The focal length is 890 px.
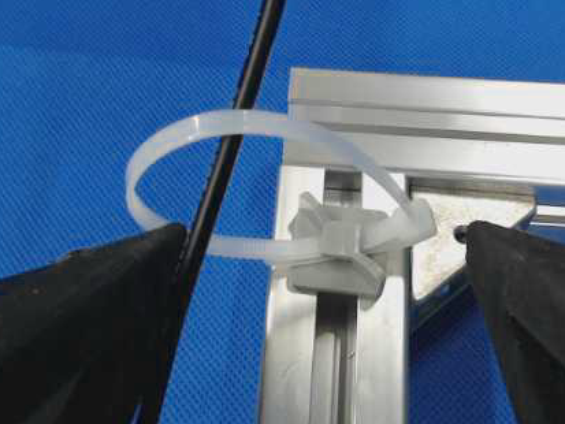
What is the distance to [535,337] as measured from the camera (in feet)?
0.392

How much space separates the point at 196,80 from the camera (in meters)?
0.222

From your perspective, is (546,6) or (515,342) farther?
(546,6)

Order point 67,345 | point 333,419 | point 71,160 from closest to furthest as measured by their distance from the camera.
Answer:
point 67,345 → point 333,419 → point 71,160

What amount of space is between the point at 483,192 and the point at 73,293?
9.6cm

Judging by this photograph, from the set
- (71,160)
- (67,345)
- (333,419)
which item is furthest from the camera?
(71,160)

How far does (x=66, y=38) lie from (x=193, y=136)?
0.403ft

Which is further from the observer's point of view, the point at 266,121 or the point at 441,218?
the point at 441,218

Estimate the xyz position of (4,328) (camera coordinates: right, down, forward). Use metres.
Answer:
(-0.031, 0.013, 0.100)

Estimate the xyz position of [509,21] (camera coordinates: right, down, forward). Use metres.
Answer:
(0.058, -0.049, 0.225)

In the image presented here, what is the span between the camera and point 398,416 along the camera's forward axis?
0.529 feet

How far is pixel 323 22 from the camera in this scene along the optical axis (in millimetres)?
228

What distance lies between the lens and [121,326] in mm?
133

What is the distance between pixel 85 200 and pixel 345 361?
0.076 meters

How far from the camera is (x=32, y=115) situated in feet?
0.723

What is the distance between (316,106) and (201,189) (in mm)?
39

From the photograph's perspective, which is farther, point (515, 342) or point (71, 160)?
point (71, 160)

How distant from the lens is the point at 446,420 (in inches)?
7.21

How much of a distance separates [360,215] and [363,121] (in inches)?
0.88

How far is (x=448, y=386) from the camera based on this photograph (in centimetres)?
18.6

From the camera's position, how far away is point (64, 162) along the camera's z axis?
8.40 inches

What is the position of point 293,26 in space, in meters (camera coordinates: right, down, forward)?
(0.003, -0.048, 0.228)
